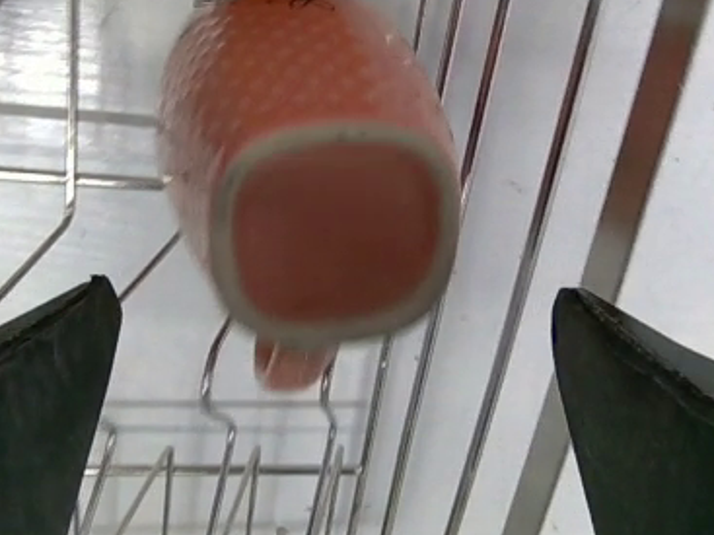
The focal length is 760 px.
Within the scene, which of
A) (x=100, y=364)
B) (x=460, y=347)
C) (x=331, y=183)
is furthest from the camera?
(x=460, y=347)

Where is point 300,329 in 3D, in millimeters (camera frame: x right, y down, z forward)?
(-10, 11, 136)

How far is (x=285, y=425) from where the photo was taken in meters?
0.302

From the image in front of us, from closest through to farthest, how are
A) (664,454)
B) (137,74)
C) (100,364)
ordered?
1. (664,454)
2. (100,364)
3. (137,74)

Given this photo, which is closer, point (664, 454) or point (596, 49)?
point (664, 454)

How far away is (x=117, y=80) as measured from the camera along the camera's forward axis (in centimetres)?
22.3

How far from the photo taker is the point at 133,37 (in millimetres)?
218

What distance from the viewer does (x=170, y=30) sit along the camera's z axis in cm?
21.8

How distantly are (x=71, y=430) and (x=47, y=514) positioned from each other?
0.046 ft

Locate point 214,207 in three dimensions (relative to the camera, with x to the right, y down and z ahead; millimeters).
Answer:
(-23, -10, 123)

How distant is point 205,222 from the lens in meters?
0.126

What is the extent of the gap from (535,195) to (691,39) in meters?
0.141

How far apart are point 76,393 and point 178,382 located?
15.3 cm

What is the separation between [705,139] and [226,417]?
0.671 ft

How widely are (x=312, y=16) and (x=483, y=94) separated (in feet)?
0.364

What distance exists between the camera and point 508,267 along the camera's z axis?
0.284 metres

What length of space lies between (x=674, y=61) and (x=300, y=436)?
0.710ft

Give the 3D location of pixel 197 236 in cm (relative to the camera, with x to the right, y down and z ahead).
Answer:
(-2.8, -0.6, 13.2)

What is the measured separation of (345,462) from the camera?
318 millimetres

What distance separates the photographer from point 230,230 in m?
0.124

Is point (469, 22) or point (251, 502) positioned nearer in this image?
point (469, 22)

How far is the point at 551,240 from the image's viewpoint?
0.281 metres
